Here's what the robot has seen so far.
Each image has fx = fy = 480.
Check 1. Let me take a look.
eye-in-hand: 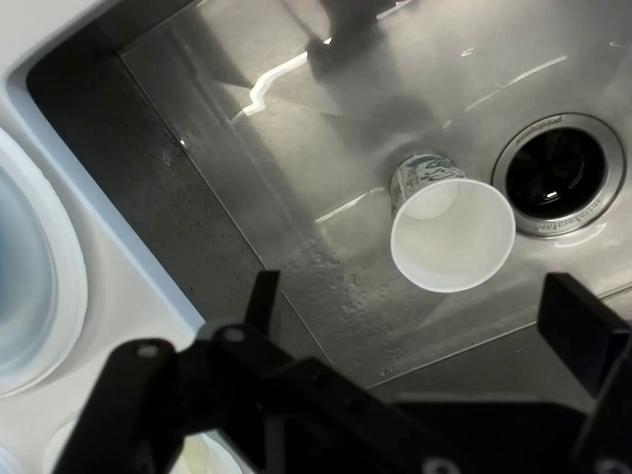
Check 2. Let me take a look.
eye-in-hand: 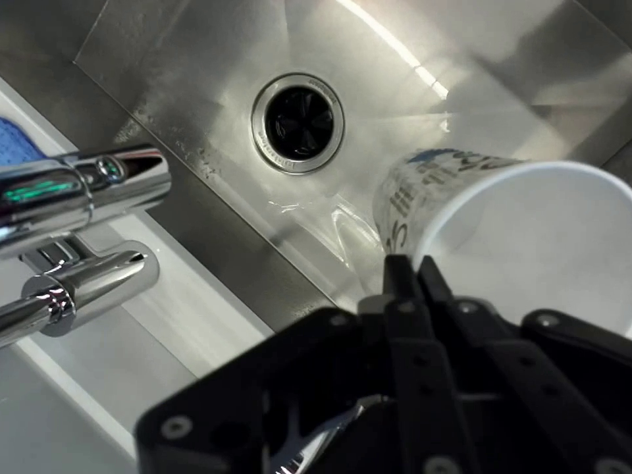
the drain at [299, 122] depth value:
23 inches
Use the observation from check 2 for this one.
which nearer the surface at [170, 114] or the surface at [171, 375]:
The surface at [171, 375]
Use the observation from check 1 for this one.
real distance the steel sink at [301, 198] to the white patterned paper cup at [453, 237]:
5 inches
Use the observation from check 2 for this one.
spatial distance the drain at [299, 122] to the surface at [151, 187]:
16 inches
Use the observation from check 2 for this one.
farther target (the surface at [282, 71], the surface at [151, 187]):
The surface at [282, 71]
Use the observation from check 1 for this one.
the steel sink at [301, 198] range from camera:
18 inches
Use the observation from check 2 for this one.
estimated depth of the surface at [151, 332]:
20 inches
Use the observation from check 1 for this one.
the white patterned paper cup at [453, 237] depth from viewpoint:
16 inches
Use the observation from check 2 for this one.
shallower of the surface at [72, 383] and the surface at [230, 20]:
The surface at [72, 383]
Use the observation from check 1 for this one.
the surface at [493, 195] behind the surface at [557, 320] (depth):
7 inches
